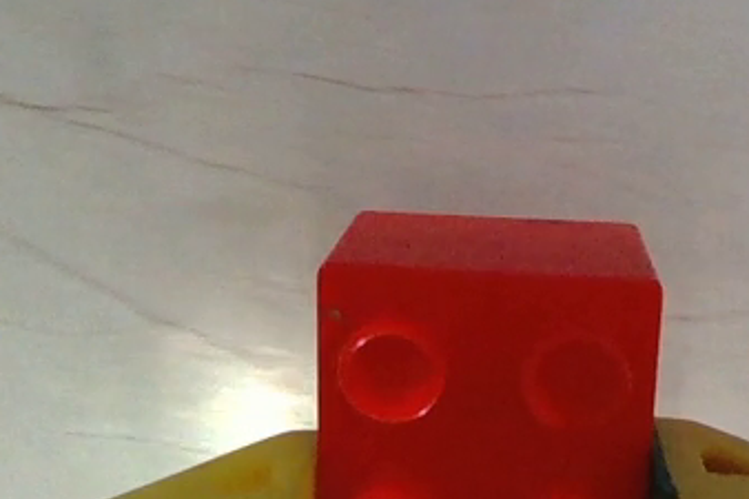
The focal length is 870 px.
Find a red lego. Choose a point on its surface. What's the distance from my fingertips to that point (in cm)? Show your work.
Where the fingertips would meet: pixel (484, 475), depth ≈ 9.3 cm
Red lego: pixel (488, 344), depth ≈ 7.8 cm
Forward = object depth − fingertip depth = 7.8 − 9.3 = -1.5 cm
Right of the fingertips ≈ 0.0 cm
Down from the fingertips ≈ -1.7 cm
Total distance = √(forward² + right² + down²) = √((-1.5)² + 0.0² + (-1.7)²) = 2.3 cm
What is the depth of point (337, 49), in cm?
11.5
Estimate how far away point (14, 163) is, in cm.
11.9
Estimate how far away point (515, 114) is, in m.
0.12
